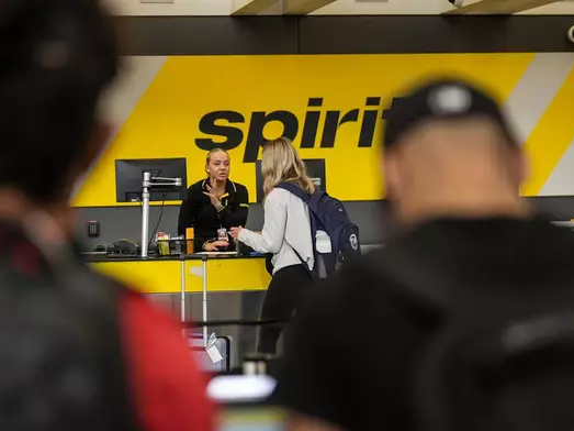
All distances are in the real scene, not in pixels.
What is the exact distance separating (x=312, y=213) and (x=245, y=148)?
280 inches

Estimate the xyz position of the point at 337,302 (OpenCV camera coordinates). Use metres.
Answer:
(0.06, 0.10, 2.13)

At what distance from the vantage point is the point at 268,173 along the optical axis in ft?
34.6

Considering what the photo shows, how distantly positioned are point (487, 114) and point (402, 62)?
15.8m

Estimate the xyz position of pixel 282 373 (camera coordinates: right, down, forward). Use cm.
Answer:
(-1, 19, 227)

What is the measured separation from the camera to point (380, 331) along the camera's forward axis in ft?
6.89

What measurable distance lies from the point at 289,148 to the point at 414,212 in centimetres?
816

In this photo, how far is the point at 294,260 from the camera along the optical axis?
412 inches

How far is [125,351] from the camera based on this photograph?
66.9 inches

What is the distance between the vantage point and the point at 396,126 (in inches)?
91.4

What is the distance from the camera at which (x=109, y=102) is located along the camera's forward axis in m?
1.92

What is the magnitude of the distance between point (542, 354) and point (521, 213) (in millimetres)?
227

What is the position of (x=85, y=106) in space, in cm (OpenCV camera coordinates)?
(-19, -10, 180)

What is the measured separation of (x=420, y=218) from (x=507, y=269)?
0.15m

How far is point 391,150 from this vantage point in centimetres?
234

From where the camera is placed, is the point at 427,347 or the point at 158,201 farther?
the point at 158,201

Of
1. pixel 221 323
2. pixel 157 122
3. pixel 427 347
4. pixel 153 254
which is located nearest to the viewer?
pixel 427 347

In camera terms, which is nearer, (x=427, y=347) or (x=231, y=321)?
(x=427, y=347)

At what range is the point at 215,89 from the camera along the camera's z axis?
686 inches

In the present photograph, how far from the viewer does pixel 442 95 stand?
227cm

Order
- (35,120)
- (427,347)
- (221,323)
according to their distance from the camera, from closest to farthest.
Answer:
1. (35,120)
2. (427,347)
3. (221,323)

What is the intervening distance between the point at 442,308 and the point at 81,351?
54 cm

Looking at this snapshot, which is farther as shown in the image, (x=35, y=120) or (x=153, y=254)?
(x=153, y=254)
